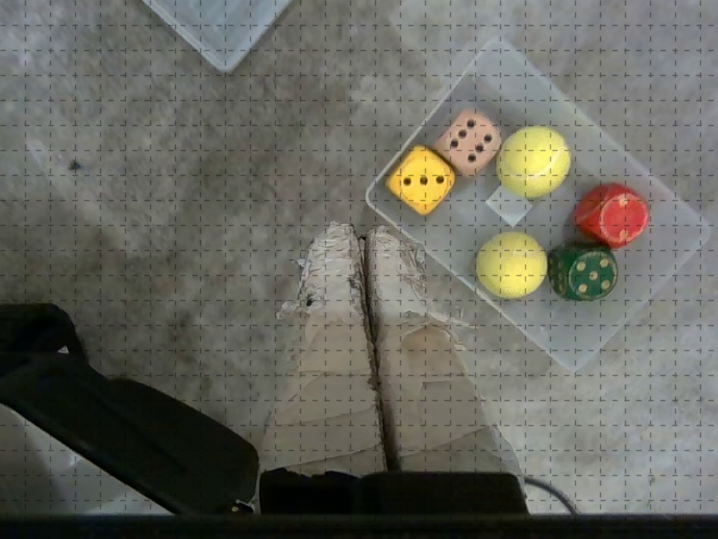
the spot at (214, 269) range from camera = 50.6 cm
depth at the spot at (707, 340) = 54.5 cm
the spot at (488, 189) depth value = 49.9 cm
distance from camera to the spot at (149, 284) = 50.6 cm
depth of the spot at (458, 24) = 47.6 cm
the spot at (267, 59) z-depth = 47.3 cm
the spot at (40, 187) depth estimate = 48.5 cm
